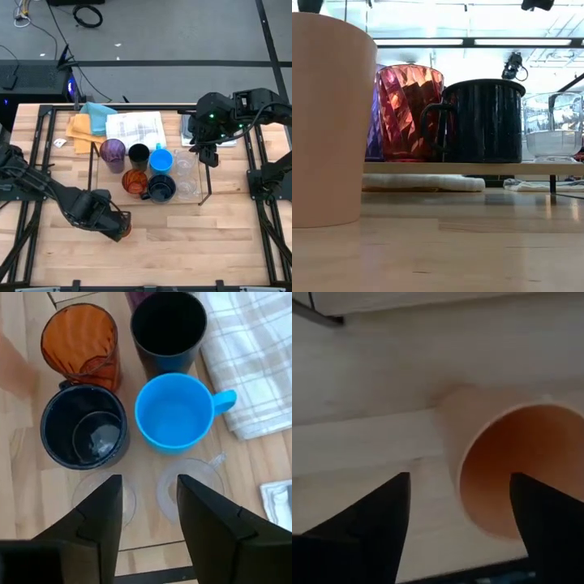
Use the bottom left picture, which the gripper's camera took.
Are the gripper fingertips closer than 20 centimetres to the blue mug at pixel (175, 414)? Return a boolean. false
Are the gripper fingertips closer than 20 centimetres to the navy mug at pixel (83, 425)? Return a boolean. false
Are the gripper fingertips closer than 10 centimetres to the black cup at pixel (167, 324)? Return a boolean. false
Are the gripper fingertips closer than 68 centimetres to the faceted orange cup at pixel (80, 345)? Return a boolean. true
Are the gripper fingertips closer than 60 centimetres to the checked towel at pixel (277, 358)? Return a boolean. true
